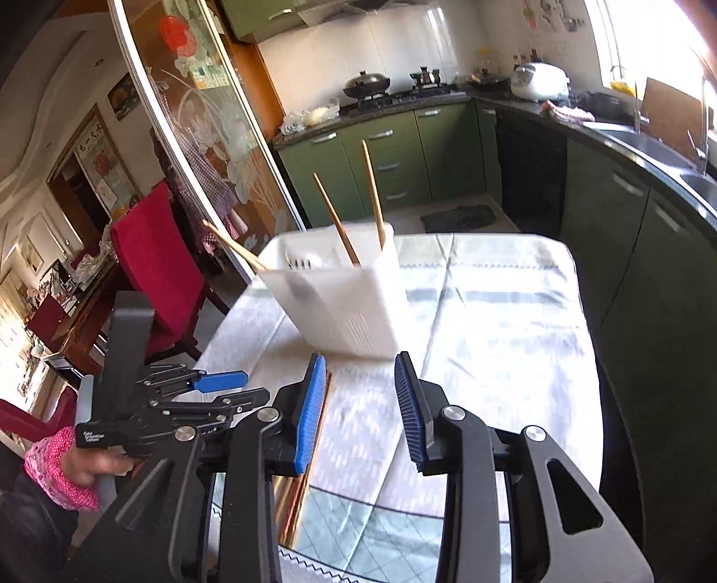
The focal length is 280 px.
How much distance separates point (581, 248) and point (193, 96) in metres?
1.664

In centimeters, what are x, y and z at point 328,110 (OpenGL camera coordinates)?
(-18.5, 125.9, -156.1)

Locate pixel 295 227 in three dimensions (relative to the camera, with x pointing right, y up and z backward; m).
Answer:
(-0.393, 0.447, -1.742)

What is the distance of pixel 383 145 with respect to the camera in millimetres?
1514

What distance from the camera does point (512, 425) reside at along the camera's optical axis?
229mm

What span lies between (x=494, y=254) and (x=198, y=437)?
44.8 cm

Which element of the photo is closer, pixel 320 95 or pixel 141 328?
pixel 141 328

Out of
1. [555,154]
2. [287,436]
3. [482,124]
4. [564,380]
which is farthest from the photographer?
[482,124]

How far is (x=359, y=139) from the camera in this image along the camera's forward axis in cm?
148.6

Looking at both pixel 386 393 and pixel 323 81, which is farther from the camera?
pixel 323 81

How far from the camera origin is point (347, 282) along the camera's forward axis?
0.242 metres

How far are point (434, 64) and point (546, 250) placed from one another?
2.018 m

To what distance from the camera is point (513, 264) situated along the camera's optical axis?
377mm

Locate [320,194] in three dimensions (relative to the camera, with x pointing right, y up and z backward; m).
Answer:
(-0.241, 0.680, -1.763)

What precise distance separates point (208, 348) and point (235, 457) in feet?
1.548

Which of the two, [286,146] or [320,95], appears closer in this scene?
[286,146]

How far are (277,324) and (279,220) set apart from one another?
119.6 centimetres

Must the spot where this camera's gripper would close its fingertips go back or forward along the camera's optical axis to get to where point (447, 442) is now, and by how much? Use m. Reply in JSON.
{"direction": "back", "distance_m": 0.057}

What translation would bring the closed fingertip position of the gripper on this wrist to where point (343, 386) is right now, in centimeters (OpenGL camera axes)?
(-1.7, -7.5, -20.0)

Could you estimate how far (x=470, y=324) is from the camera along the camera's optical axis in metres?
0.333

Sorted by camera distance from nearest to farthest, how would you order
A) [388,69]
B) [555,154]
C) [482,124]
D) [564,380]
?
[564,380]
[555,154]
[482,124]
[388,69]

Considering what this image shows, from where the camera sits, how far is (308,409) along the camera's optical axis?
0.288ft

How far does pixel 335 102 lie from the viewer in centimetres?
157.4

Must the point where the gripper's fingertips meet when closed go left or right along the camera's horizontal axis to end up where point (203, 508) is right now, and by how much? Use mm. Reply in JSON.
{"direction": "left", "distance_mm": 43}

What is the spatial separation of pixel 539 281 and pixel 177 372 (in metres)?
0.465

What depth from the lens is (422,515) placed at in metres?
0.196

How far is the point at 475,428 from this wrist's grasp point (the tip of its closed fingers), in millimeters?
68
